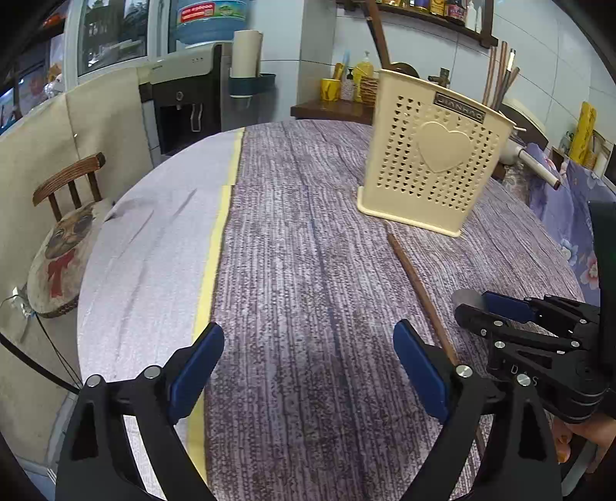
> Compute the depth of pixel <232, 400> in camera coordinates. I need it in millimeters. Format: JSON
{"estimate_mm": 116}
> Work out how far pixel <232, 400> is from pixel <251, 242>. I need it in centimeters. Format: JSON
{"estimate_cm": 13.3}
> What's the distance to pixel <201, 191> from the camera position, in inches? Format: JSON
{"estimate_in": 9.9}
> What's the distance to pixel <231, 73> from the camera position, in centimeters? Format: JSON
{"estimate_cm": 53.2}
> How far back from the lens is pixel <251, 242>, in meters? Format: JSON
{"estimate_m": 0.206}
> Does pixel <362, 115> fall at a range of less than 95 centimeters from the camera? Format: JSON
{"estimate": true}
